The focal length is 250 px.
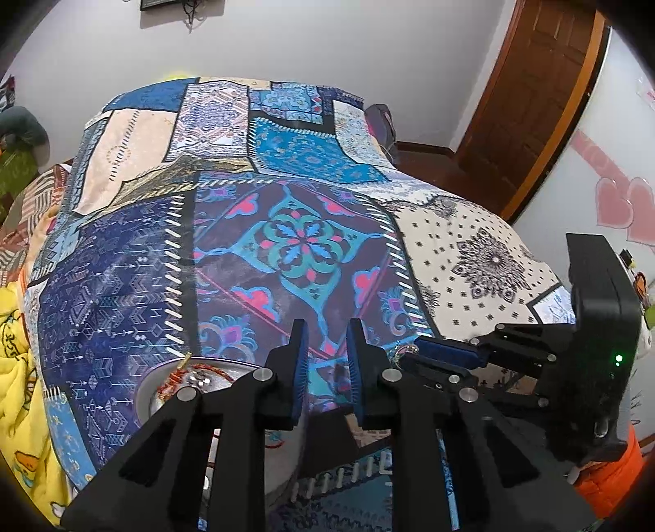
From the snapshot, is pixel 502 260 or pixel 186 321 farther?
pixel 502 260

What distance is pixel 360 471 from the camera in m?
0.120

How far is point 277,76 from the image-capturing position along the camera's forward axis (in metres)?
1.043

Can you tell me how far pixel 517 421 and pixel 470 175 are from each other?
2116 millimetres

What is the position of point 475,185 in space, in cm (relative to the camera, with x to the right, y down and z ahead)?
(117.7, -62.2, 169.9)

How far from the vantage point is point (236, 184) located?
237mm

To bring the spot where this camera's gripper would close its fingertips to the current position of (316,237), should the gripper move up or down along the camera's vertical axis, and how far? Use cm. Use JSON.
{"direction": "up", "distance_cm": 5.8}

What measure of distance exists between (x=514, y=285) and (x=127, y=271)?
0.364 meters

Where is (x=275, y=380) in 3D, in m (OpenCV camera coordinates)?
(-0.018, 0.039, 0.076)

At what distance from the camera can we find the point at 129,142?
0.336 m

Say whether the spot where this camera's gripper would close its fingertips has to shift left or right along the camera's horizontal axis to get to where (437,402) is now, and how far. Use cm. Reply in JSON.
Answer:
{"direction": "right", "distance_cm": 3.5}

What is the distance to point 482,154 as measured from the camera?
5.116ft

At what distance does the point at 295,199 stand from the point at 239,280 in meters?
0.102

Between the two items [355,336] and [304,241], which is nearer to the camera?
[355,336]

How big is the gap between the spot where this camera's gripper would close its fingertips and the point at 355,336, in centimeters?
3.0

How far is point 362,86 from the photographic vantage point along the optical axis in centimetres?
124.5

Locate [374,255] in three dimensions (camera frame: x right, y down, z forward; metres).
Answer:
(0.042, -0.007, 0.230)

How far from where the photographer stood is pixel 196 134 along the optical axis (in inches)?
15.97

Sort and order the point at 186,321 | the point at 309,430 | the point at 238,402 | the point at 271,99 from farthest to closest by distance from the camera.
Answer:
the point at 271,99 > the point at 186,321 > the point at 309,430 > the point at 238,402

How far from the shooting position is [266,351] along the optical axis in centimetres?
16.5

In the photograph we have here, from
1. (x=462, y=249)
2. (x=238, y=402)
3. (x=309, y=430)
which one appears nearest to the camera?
(x=238, y=402)

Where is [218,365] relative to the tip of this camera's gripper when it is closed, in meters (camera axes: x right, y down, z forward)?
(-0.062, 0.023, -0.007)

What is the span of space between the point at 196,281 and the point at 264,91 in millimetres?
582

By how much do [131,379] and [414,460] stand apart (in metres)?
0.174

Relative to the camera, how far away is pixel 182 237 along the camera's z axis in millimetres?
184

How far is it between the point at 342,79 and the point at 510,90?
125.0cm

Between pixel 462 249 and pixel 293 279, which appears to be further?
pixel 462 249
